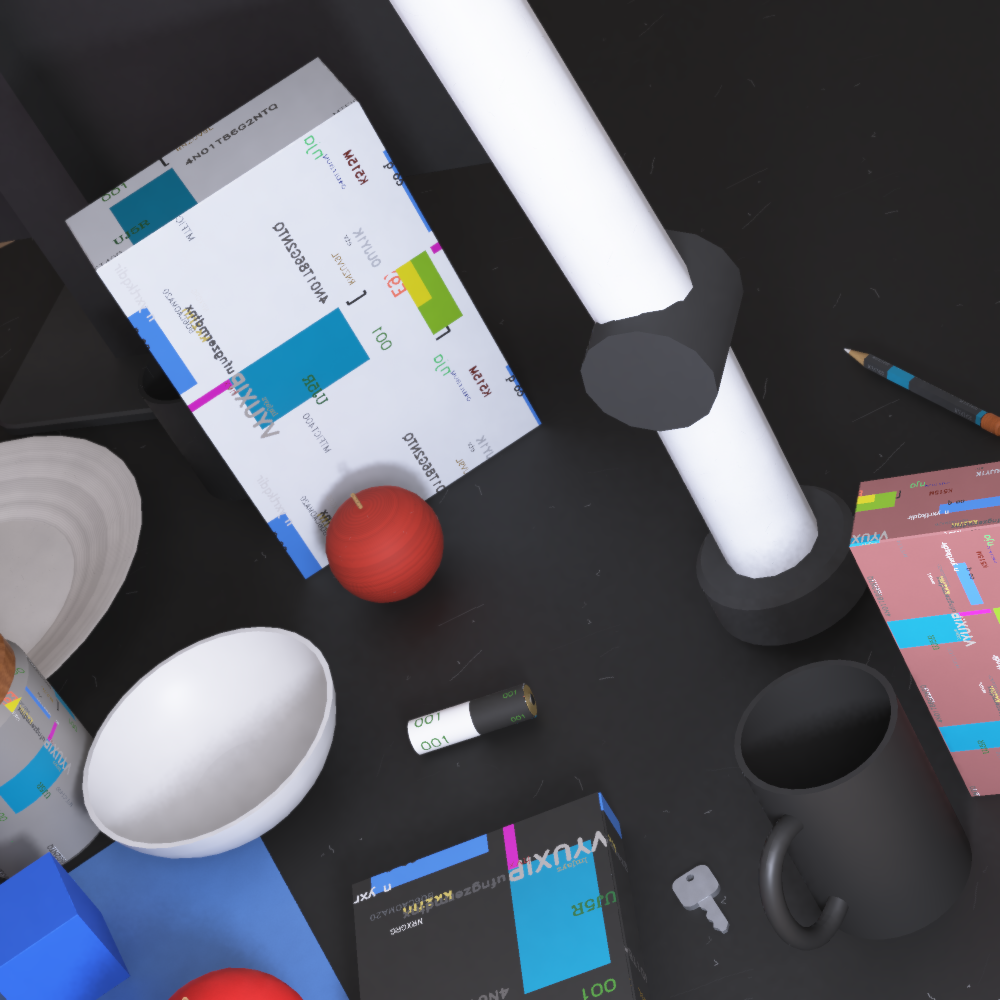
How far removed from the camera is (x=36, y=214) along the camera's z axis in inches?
67.00

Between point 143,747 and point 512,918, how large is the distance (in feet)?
0.942

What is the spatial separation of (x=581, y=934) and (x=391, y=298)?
1.304 feet

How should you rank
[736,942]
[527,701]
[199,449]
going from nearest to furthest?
1. [736,942]
2. [527,701]
3. [199,449]

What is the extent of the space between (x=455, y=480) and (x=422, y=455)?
0.029 metres

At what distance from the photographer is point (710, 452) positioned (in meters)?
1.296

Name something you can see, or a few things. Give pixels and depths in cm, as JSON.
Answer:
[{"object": "bowl", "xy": [213, 744], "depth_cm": 148.3}, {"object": "pencil", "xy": [928, 391], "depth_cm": 143.9}]

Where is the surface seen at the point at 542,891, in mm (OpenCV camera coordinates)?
(20, 182, 1282)

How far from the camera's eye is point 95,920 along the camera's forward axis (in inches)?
55.13

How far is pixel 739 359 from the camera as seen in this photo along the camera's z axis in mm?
1535

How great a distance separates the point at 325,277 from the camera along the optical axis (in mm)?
1465

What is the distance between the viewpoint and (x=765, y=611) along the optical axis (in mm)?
1345

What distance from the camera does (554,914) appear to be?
1.269m

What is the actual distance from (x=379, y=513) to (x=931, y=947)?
0.420 metres

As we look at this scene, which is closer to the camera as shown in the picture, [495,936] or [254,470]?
[495,936]

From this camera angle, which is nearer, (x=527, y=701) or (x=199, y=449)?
(x=527, y=701)

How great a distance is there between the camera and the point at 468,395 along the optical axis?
1538mm

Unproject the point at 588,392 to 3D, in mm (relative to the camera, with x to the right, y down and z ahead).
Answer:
(41, -50, 1270)
